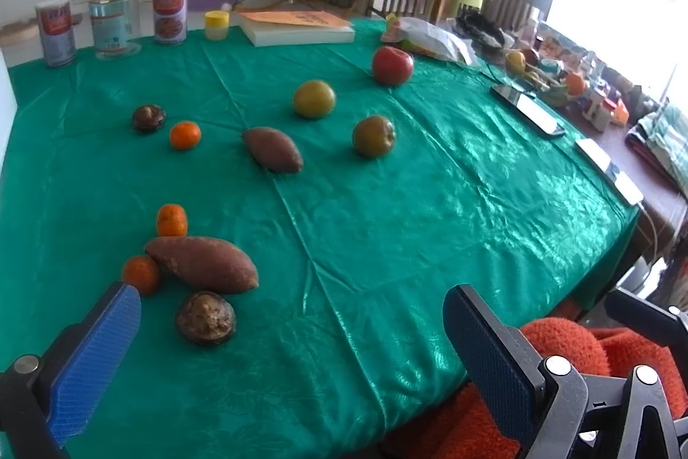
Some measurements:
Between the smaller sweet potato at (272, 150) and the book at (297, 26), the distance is 15.9 inches.
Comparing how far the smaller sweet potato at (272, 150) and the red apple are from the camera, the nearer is the smaller sweet potato.
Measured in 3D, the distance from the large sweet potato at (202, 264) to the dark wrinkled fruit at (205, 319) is 1.7 inches.
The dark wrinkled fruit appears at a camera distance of 9.2 inches.
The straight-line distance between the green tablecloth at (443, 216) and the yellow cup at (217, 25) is 20.5 inches.
